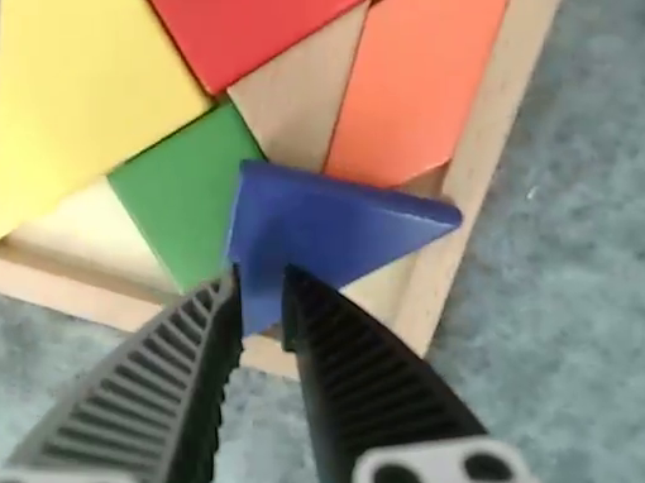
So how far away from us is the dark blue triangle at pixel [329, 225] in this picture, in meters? 0.117 meters
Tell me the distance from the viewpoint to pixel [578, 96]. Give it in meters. 0.114 meters
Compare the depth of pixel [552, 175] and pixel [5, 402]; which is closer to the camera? pixel [552, 175]
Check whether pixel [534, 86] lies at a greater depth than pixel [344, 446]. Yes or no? yes
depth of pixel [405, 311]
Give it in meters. 0.128 meters
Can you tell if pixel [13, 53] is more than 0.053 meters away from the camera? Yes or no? yes
